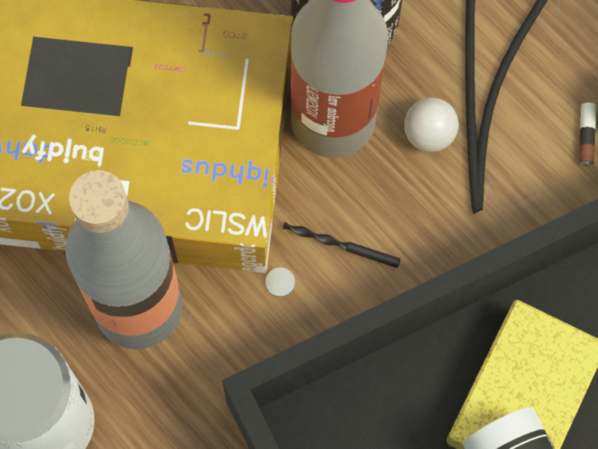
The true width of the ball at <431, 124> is 4 cm.
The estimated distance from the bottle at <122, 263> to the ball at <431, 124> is 27 cm.
